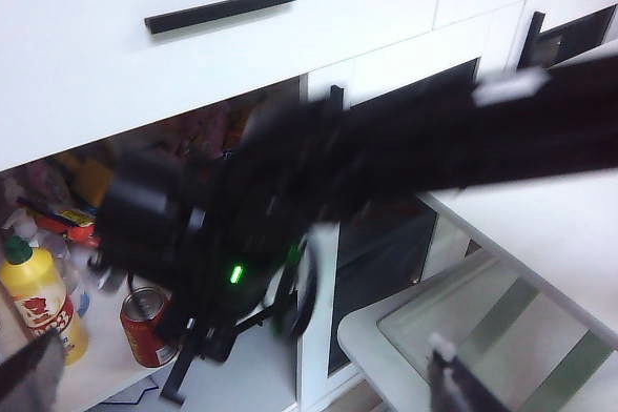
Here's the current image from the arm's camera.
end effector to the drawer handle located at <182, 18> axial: 35.2 cm.
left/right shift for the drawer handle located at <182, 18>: 8.7 cm left.
